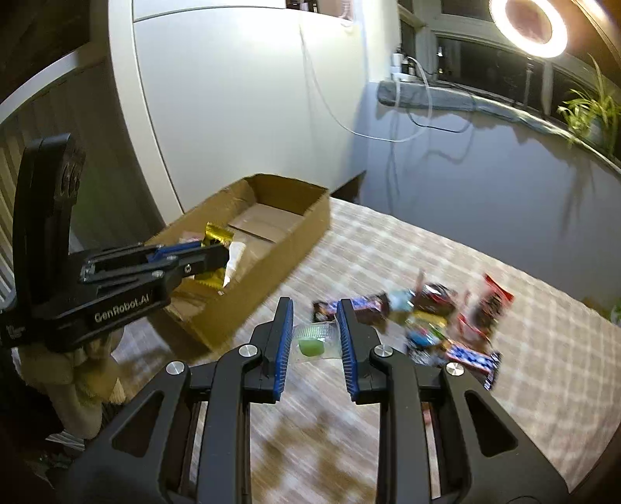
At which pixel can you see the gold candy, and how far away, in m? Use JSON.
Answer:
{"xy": [217, 235], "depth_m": 0.186}

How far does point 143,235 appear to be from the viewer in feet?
1.404

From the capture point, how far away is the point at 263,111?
41.4 centimetres

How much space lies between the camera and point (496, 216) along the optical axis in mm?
564

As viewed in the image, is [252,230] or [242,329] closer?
[242,329]

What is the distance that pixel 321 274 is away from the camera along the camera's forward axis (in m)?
0.299

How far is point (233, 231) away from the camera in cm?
37.7

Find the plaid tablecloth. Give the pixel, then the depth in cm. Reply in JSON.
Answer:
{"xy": [388, 248], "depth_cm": 32.0}

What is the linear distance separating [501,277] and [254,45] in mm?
562

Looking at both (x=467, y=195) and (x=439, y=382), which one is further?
(x=467, y=195)

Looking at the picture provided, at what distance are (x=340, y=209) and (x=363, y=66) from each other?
20.68 inches

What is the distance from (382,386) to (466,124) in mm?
696

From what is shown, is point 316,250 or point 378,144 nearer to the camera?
point 316,250

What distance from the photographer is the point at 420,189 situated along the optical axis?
71.5 cm

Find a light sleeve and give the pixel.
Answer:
(78, 372)

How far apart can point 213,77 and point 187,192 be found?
20.5 cm

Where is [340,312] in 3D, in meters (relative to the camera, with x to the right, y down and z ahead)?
(0.013, 0.031, 0.106)

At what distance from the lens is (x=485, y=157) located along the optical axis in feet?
1.653

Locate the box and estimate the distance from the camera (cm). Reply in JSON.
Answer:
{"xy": [307, 229], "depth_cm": 29.9}

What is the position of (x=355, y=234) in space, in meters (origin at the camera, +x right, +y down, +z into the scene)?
(0.064, -0.016, 0.349)

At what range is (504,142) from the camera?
1.436 ft
